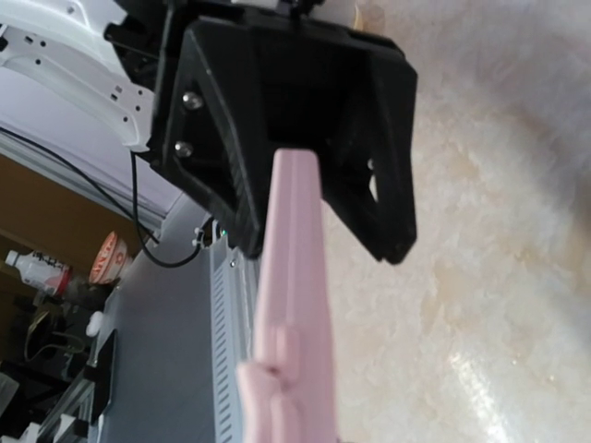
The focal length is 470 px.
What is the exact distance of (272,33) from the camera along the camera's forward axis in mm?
162

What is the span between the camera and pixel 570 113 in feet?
0.859

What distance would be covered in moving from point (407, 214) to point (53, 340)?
361.4cm

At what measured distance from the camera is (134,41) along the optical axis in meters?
0.278

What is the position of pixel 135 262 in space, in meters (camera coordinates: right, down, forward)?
(-0.312, 0.081, 0.915)

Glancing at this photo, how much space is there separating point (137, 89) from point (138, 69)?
0.649 feet

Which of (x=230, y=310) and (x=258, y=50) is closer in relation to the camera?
(x=258, y=50)

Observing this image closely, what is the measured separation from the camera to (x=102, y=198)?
82.3 cm

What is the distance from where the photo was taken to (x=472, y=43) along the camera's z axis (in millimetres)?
371

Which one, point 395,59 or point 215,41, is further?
point 395,59

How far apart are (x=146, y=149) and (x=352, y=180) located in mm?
367

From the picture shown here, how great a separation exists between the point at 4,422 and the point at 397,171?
3.042 m

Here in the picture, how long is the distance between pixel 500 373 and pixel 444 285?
2.83 inches

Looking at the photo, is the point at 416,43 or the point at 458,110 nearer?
the point at 458,110

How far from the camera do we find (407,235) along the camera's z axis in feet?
0.474

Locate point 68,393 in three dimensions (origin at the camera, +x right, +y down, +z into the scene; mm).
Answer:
(-432, 334, 835)

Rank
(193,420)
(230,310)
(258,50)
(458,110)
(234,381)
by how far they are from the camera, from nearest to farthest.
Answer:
(258,50), (458,110), (234,381), (193,420), (230,310)

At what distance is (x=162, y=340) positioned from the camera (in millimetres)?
621

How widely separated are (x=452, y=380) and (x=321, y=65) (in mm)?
186

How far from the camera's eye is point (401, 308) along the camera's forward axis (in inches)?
12.18

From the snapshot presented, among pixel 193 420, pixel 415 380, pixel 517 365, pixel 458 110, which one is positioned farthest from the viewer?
pixel 193 420

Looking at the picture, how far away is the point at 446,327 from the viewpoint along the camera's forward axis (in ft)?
0.891

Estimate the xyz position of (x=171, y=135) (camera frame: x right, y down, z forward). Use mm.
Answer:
(-45, -33, 174)
